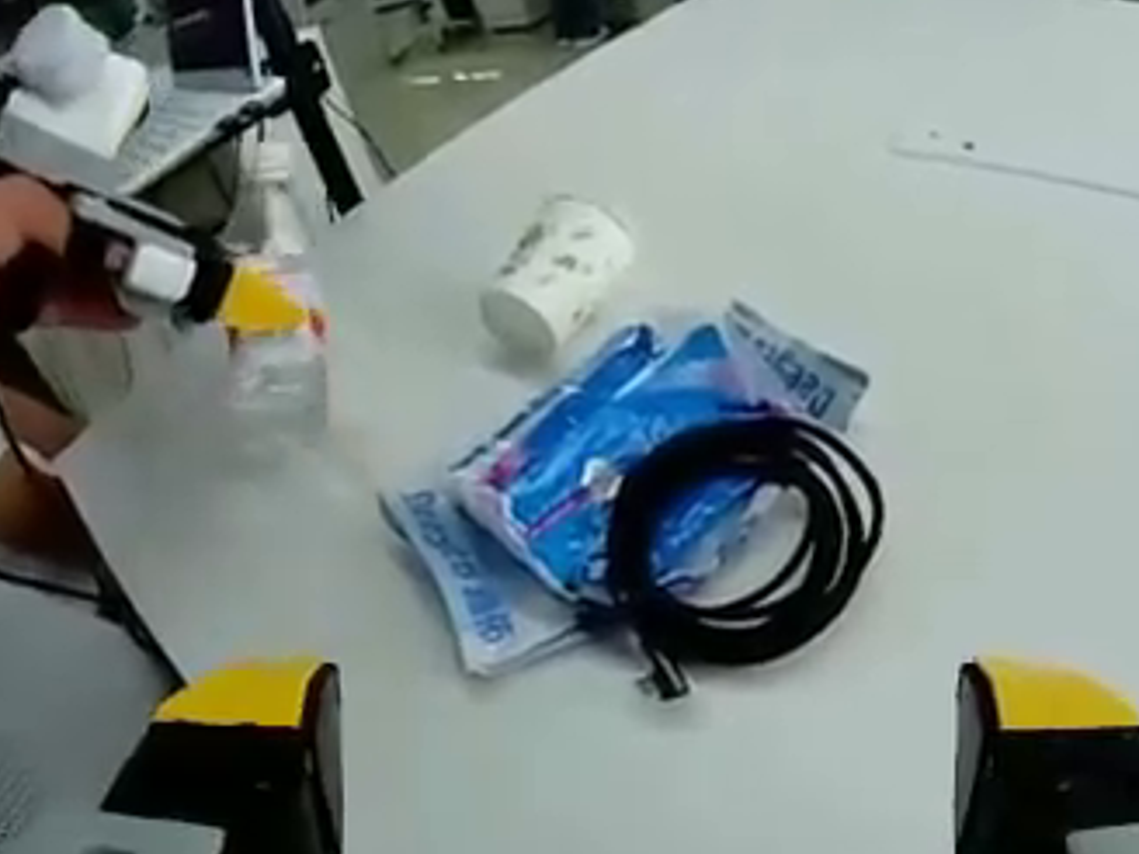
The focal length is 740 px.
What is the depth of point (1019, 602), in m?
0.245
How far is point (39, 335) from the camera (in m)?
1.469
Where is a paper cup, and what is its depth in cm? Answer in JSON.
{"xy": [567, 262], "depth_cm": 40.9}
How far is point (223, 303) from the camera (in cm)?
31.0
